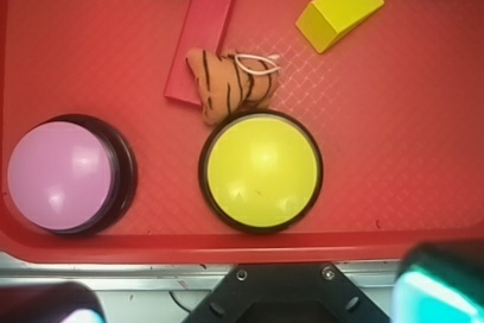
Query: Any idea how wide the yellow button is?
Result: About 0.079 m.
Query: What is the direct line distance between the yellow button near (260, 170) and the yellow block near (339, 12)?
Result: I'd say 0.125 m.
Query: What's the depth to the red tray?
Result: Around 0.287 m.
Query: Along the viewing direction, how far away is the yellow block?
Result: Approximately 0.271 m.
